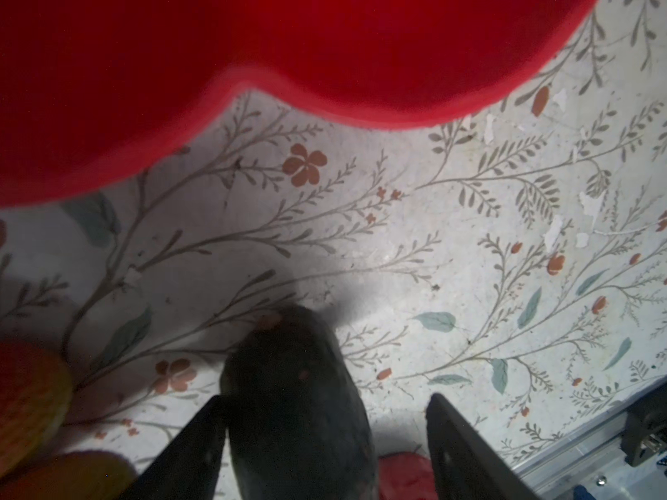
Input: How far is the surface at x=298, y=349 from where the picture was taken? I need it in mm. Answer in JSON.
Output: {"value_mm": 88}
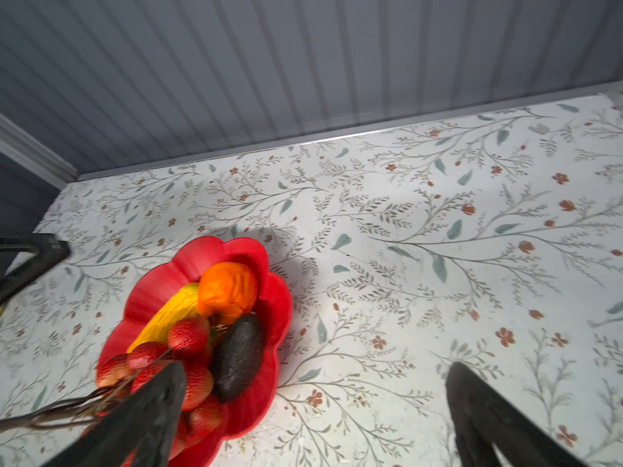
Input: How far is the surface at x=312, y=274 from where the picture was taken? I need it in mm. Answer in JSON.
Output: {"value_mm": 363}
